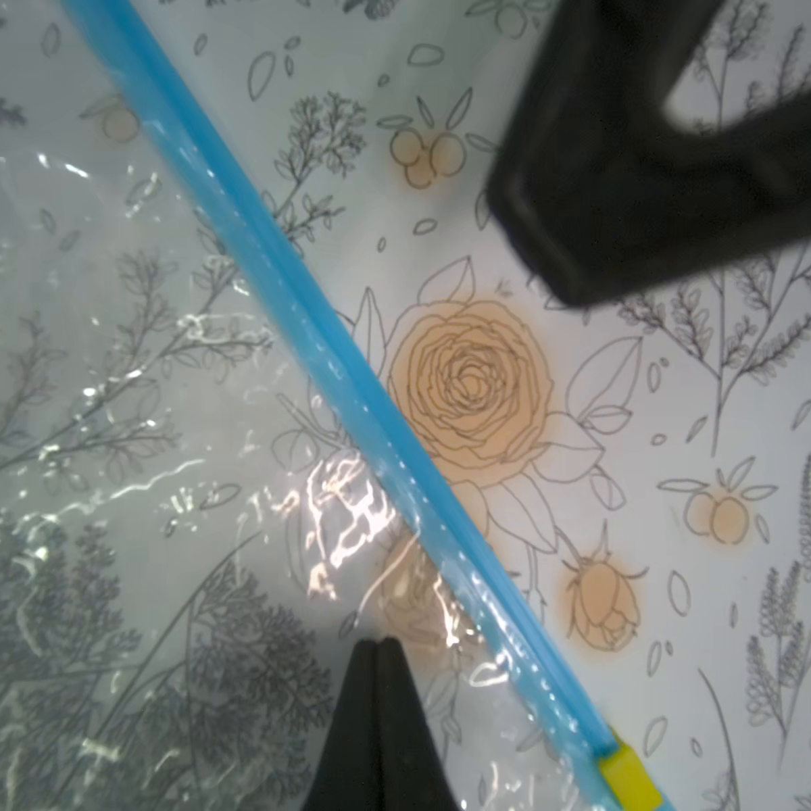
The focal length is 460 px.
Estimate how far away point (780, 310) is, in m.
0.117
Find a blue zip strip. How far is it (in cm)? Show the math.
Pixel: (117, 35)
Edge pixels: (334, 410), (378, 381)
Size in pixels = sqrt((378 - 334)^2 + (410 - 381)^2) = 53 px
True size ≈ 1.1 cm
Depth = focal length * true size / size in pixels = 460 * 1.1 / 53 = 9.5 cm
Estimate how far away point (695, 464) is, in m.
0.111
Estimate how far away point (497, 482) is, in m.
0.104
